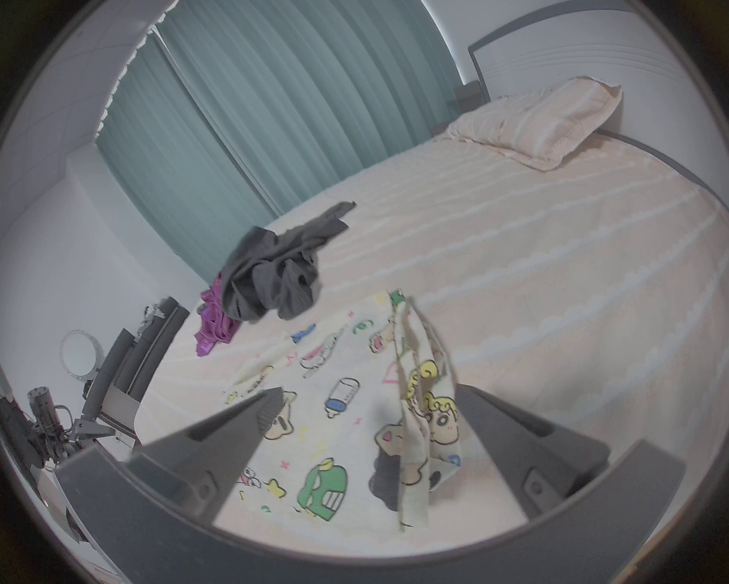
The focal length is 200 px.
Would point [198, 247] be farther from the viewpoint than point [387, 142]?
Yes.
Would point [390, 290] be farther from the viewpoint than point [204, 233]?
No.
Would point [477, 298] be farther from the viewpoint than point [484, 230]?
No.
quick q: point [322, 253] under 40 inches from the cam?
Yes.
